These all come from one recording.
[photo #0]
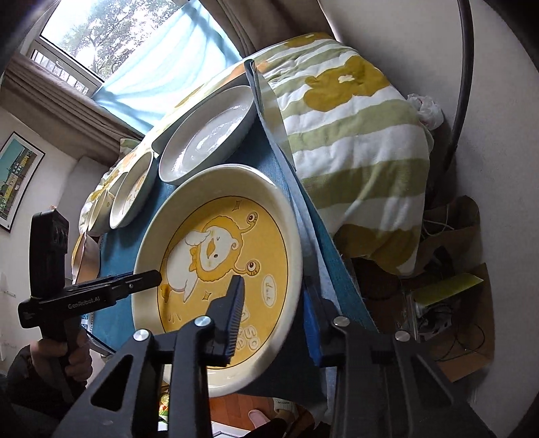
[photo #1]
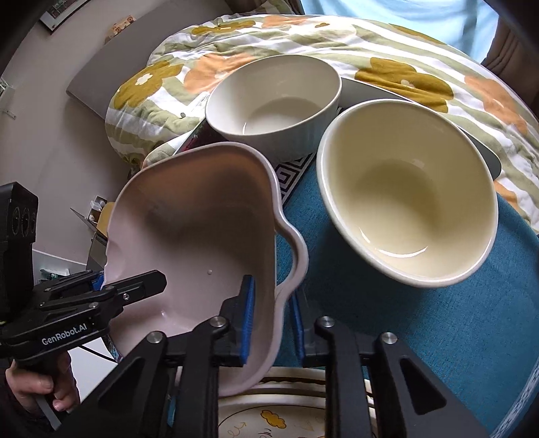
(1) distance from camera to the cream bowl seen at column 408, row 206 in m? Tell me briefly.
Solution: 0.125 metres from the camera.
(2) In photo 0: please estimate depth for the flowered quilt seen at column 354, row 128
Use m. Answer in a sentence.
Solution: I'd estimate 0.388 metres.
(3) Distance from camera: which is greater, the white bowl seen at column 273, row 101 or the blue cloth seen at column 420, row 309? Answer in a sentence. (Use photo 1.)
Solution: The more distant is the white bowl.
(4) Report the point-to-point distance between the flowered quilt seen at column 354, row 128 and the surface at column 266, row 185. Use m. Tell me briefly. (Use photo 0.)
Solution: Close to 0.362 metres.
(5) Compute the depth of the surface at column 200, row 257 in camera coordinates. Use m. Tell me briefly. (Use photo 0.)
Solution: About 0.193 metres.
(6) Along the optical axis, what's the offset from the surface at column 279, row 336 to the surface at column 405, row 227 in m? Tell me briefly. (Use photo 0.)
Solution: 0.289 metres behind.
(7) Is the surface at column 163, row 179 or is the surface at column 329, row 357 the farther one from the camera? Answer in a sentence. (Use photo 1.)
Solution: That would be the surface at column 163, row 179.
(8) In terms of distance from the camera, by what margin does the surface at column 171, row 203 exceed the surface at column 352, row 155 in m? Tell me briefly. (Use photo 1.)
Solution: by 0.042 metres
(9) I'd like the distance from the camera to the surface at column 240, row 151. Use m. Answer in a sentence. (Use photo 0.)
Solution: The camera is 0.224 metres from the surface at column 240, row 151.
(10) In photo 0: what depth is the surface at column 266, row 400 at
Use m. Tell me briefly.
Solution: Estimated at 0.758 metres.
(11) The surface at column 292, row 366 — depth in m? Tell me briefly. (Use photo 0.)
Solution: Looks like 0.122 metres.
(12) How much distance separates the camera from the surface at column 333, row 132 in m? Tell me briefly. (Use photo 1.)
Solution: About 0.103 metres.
